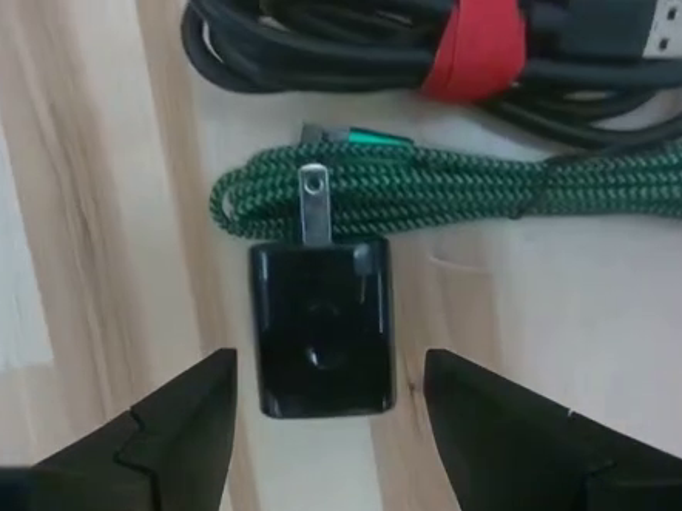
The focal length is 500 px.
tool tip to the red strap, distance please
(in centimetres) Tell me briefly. Close to 7.2 centimetres.
